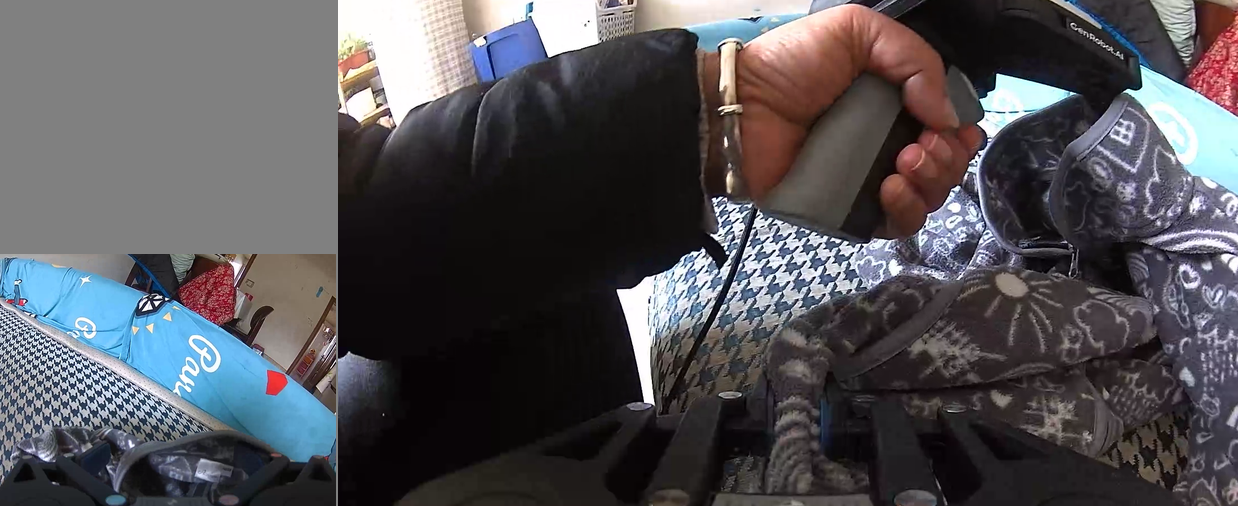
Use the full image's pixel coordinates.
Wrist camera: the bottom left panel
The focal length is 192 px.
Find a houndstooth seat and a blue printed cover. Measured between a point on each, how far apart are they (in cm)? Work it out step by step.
Houndstooth seat: at (39, 381), depth ≈ 29.6 cm
Blue printed cover: at (168, 345), depth ≈ 39.8 cm
Offset in the image plane ≈ 25.3 cm
Depth offset = 39.8 - 29.6 = 10.2 cm
Distance = √(offset in the image plane² + depth offset²) = √(25.3² + 10.2²) = 27.3 cm
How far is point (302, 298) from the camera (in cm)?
267.3
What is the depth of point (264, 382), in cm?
38.4
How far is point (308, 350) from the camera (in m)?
3.09
